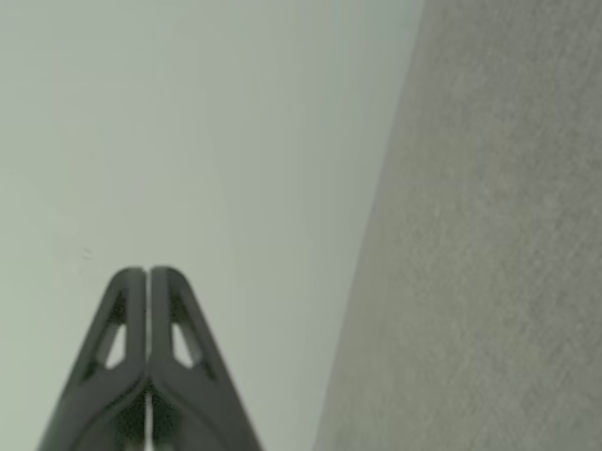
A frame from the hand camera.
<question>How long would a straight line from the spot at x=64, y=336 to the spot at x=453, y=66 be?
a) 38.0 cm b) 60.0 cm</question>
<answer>b)</answer>
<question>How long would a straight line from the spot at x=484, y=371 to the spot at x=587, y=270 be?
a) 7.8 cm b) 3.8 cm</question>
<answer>a)</answer>
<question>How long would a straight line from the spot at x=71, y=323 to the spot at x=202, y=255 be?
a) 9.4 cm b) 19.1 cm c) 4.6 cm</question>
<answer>b)</answer>
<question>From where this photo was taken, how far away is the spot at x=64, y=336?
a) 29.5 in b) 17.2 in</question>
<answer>a)</answer>
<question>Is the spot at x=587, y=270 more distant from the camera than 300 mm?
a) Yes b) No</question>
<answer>b)</answer>
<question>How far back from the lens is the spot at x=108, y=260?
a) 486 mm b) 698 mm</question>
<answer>b)</answer>
